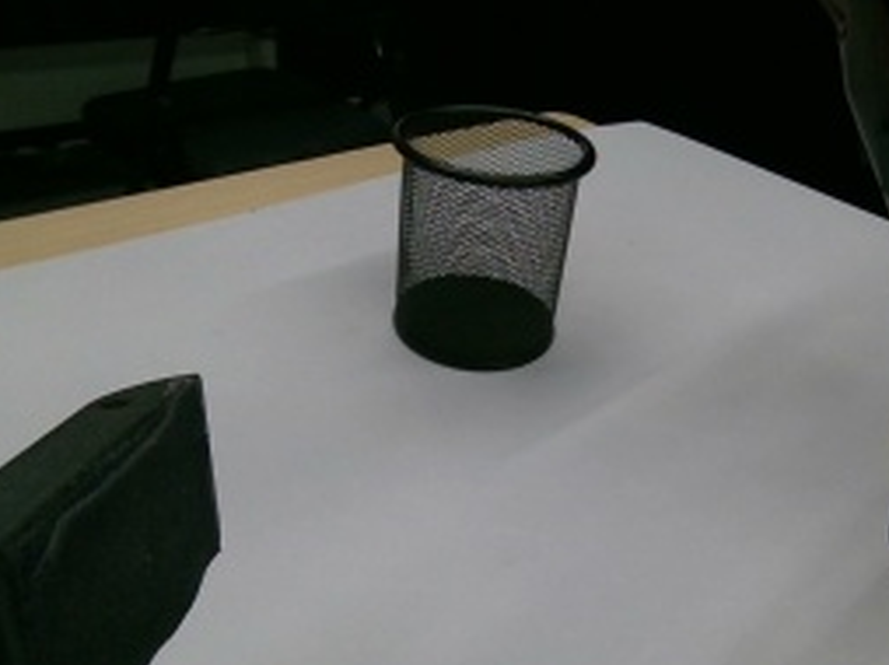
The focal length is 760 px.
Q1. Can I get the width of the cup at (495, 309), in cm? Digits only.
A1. 7.5

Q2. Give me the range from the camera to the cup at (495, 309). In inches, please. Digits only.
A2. 13.7

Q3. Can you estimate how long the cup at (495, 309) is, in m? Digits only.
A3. 0.128

